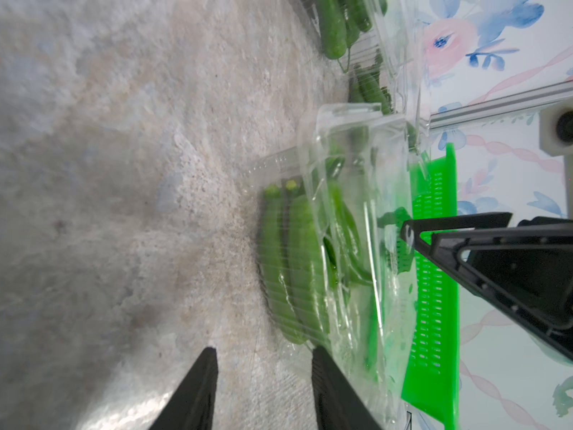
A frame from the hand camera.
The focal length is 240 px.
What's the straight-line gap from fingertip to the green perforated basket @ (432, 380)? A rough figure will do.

28 cm.

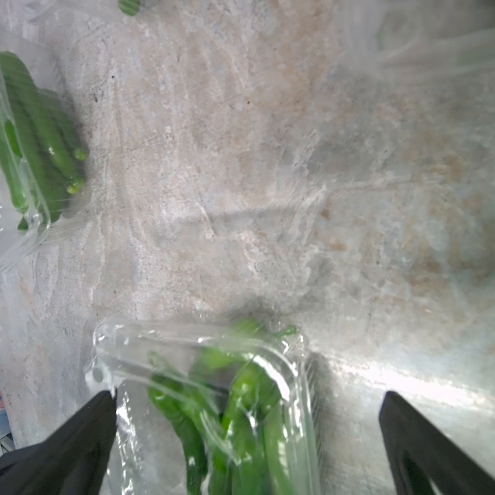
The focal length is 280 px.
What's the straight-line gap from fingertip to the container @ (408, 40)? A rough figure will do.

15 cm.

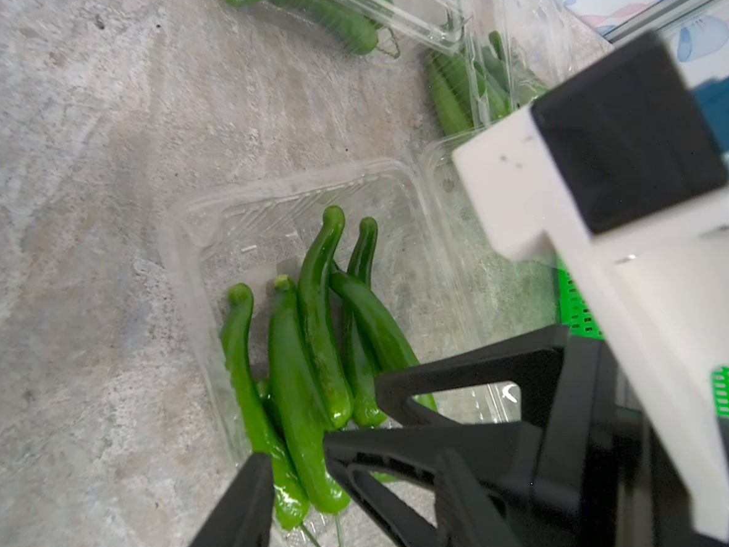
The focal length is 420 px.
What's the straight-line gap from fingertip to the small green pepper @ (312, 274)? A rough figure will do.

12 cm.

